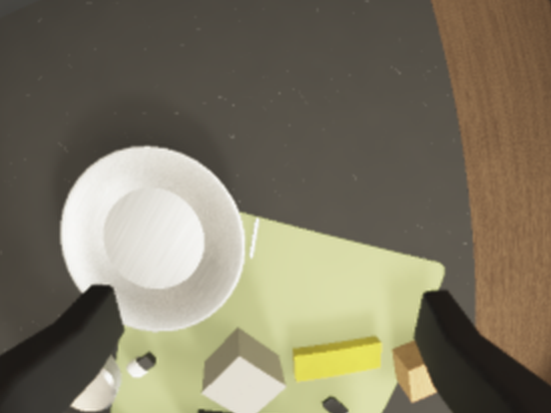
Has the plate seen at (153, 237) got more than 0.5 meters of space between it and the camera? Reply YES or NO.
NO

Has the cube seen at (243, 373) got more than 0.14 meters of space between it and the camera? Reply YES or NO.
YES

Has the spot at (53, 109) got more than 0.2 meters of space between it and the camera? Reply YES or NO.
YES

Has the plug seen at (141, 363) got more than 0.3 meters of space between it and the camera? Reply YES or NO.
YES

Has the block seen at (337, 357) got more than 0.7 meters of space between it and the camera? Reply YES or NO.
NO

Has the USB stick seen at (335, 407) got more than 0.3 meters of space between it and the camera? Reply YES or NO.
YES

